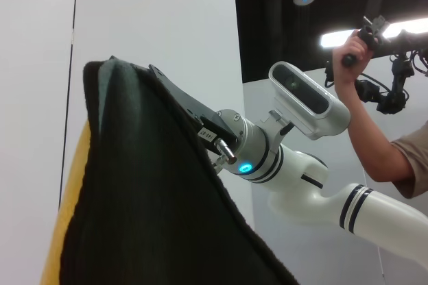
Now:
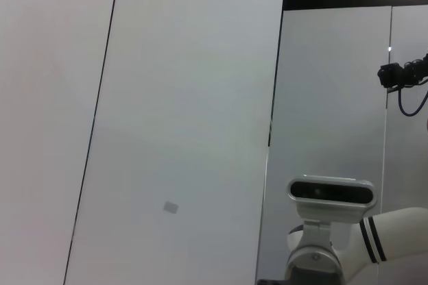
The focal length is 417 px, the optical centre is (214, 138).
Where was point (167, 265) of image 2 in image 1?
out of view
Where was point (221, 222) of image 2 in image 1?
out of view
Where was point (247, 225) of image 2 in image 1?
out of view
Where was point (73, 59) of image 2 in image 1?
[28, 164]
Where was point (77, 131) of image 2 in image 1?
[40, 245]
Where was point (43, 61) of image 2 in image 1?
out of view
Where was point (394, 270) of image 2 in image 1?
out of view
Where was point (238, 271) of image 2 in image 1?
out of view
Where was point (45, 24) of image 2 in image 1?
out of view
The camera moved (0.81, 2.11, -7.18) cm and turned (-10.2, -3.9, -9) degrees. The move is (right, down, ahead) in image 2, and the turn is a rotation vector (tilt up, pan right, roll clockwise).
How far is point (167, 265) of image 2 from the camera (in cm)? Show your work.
Same point in image 1: out of view, so can't triangulate
Depth ≈ 82.2 cm
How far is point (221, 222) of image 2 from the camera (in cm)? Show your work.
Same point in image 1: out of view, so can't triangulate
Depth ≈ 83.8 cm
